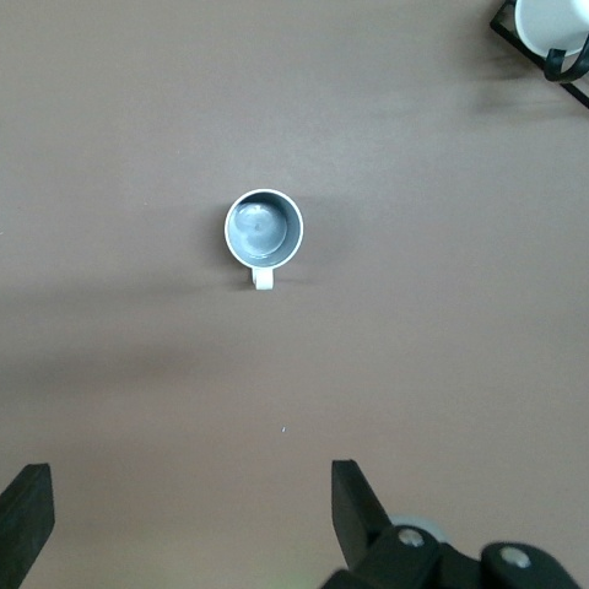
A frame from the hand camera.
the cup at (264,223) left-right offset from the gripper axis (centimetres): right: 6
the cup at (264,223) forward offset from the gripper tips along the tool axis (centimetres): 43
gripper-frame vertical shift to the cup at (264,223) (centimetres): up: 10
